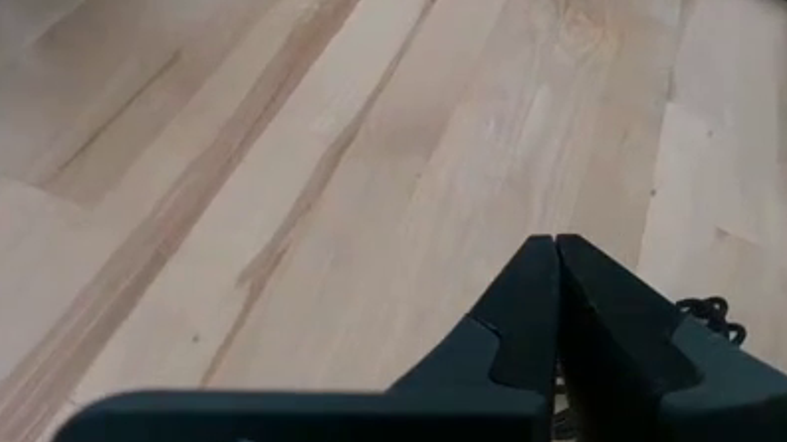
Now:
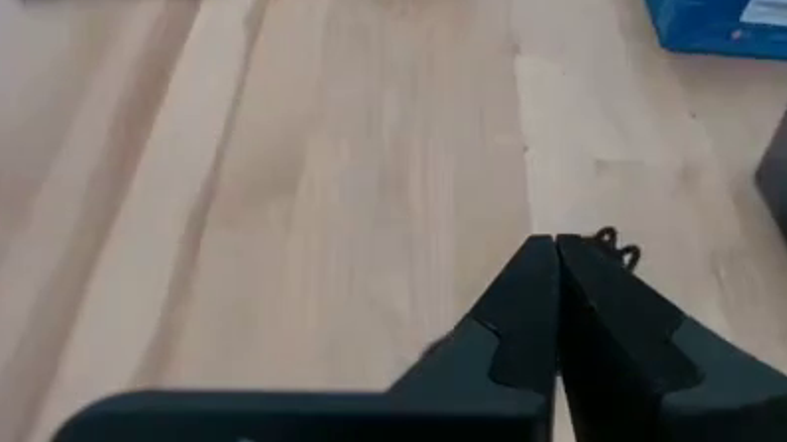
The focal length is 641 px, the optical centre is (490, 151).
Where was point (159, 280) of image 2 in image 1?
[289, 192]
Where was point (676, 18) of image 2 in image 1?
out of view
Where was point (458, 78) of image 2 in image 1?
[608, 102]
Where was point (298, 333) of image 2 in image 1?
[395, 288]
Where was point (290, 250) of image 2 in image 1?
[410, 208]
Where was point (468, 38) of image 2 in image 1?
[628, 67]
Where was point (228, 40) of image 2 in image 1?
out of view
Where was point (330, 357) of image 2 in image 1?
[417, 321]
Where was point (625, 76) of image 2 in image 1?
[769, 156]
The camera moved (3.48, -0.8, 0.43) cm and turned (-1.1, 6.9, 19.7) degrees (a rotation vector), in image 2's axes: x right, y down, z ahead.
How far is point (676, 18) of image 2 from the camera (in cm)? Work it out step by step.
In image 1: out of view, so can't triangulate
Depth: about 49.6 cm
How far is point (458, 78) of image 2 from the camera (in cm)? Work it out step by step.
In image 1: (608, 102)
Lens distortion: small
Without the rotation = (608, 102) rotated by (1.1, -6.9, -19.7) degrees = (506, 67)
Parallax in x = 506 - 458 = 48 px
Pixels from centre = 506 - 490 = 16 px
Depth = (focal length * move right - pixels from centre * move ahead) / parallax = (641 * 3.48 - 16 * 0.43) / 48 = (2230.68 - 6.88) / 48 = 2223.8 / 48 = 46.3 cm
